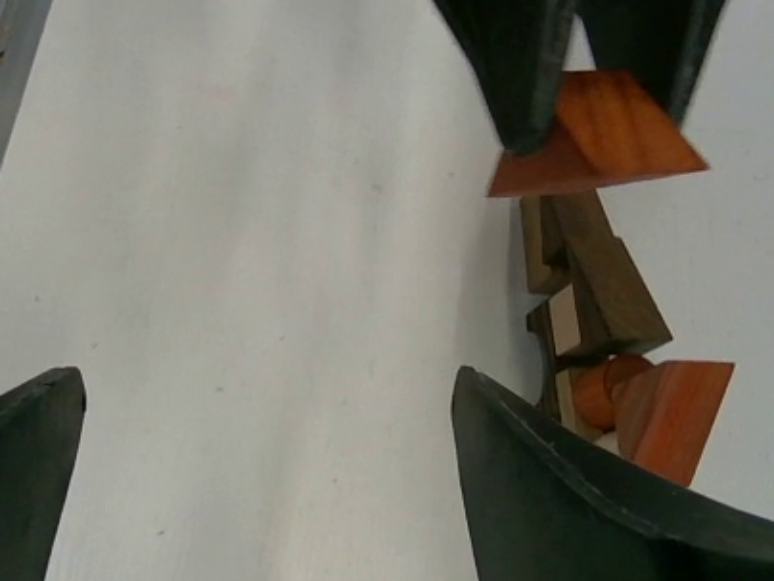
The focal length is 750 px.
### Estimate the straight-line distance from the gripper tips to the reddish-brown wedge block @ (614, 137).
about 104mm

